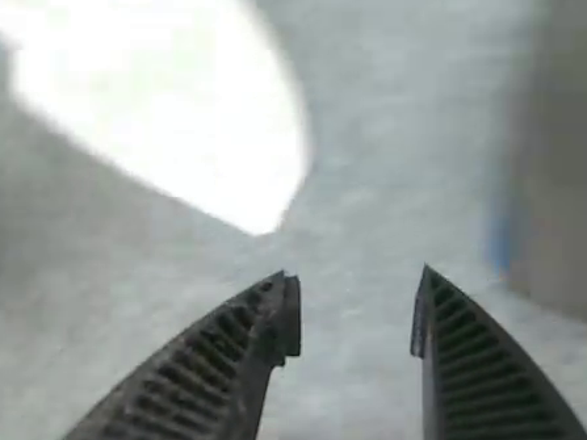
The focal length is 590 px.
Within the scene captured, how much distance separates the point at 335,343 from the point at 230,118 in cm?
10.7

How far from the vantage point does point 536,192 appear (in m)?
0.233

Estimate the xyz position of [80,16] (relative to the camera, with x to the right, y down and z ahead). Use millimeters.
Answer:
(-77, -74, 223)

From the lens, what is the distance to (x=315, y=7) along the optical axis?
21.5 centimetres

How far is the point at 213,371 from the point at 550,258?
0.184m

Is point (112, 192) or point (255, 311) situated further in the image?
point (112, 192)

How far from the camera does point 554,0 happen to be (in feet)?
0.680

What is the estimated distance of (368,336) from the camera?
0.854 ft

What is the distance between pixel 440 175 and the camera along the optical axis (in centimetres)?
23.3

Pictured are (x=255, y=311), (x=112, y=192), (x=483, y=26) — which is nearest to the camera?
(x=255, y=311)

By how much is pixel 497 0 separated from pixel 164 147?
13.6 cm

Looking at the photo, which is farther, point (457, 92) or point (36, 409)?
point (36, 409)

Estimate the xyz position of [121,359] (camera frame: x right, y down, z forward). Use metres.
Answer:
(-0.076, 0.062, 0.273)

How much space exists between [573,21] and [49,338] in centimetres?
24.9

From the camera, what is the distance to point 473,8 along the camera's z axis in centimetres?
21.1

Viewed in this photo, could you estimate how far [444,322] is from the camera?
11.4 centimetres

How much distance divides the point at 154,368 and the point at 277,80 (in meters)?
0.147

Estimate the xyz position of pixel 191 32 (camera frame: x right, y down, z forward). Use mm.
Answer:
(-37, -69, 222)

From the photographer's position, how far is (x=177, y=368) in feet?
0.334

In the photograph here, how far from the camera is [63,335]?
271mm

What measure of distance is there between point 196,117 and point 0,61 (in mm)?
74

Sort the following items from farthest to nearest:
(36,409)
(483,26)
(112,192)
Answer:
1. (36,409)
2. (112,192)
3. (483,26)

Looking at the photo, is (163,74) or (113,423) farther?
(163,74)
